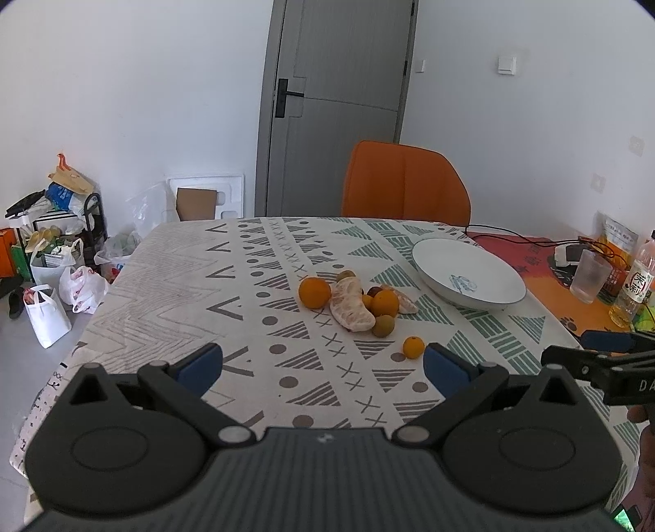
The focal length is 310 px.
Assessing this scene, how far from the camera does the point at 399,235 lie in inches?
24.19

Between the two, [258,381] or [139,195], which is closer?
[258,381]

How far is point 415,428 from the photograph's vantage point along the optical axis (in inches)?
2.43

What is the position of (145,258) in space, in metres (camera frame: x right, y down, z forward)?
(-0.291, -0.023, 0.436)

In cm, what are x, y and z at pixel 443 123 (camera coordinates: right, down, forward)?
(62.5, -78.4, 137.4)

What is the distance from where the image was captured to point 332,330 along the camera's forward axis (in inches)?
13.92

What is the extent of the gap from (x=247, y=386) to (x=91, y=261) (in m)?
1.700

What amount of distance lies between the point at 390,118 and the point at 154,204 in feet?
4.915

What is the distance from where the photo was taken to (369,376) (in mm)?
297

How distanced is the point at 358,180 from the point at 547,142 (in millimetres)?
737

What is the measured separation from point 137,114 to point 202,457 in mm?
1871

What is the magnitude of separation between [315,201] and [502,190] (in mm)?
1141

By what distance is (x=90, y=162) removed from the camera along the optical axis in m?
1.330

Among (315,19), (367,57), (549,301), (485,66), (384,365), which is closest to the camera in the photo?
(384,365)

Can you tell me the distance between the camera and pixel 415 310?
38.8cm

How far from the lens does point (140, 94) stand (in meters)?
1.251

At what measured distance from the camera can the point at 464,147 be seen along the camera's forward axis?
1257mm

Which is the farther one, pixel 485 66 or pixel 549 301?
pixel 485 66

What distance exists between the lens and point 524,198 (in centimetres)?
96.0

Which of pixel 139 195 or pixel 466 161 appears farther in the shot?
pixel 139 195

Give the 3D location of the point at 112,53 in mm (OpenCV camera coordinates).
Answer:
(-1191, -1235, 1050)

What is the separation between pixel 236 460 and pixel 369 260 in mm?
463

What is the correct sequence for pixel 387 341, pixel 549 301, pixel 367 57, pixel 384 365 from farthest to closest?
pixel 367 57
pixel 549 301
pixel 387 341
pixel 384 365
